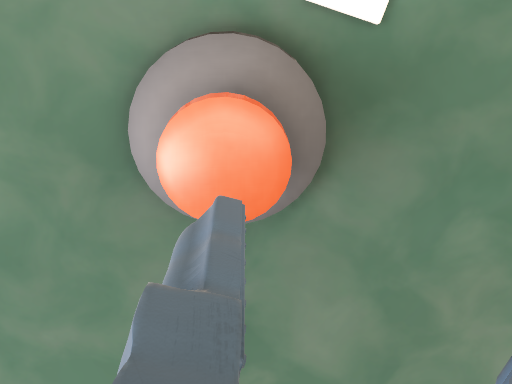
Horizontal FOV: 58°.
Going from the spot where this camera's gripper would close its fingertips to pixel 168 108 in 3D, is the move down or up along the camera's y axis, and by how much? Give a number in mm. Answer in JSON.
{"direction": "up", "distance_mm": 53}

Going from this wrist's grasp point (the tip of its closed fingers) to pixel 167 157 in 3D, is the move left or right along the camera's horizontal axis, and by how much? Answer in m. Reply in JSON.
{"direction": "left", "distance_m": 0.026}

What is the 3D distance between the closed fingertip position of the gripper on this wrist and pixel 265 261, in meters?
0.103

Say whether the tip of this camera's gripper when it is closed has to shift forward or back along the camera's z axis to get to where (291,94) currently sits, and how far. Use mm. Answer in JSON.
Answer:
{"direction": "forward", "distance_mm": 44}

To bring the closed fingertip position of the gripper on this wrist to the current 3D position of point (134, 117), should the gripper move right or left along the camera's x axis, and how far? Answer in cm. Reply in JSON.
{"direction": "left", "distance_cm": 4.6}

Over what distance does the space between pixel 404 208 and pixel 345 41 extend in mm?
91

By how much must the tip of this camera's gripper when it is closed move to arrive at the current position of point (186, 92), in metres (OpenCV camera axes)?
(-0.022, -0.059, 0.043)

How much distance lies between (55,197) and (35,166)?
1.8 centimetres

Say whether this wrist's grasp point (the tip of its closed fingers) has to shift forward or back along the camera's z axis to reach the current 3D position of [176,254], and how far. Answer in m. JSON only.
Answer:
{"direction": "back", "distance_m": 0.025}

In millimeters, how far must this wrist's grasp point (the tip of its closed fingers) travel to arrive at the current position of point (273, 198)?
37

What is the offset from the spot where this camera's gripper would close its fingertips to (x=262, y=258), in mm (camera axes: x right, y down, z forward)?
(11, 19, 99)

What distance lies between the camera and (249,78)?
19.1 centimetres

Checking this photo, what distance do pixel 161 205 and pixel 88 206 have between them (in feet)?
0.122

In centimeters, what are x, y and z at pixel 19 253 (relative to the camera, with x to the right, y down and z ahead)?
(-12.6, 3.3, 24.5)

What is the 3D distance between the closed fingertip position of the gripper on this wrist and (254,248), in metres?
0.098

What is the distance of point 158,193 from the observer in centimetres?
21.8

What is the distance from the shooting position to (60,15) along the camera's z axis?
7.80 inches

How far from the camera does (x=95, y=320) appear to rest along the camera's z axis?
10.37 inches

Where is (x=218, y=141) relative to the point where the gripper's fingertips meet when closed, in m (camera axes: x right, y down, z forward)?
(-0.007, -0.036, 0.019)

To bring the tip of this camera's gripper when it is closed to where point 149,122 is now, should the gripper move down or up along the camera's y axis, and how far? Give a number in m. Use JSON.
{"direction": "up", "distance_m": 0.047}
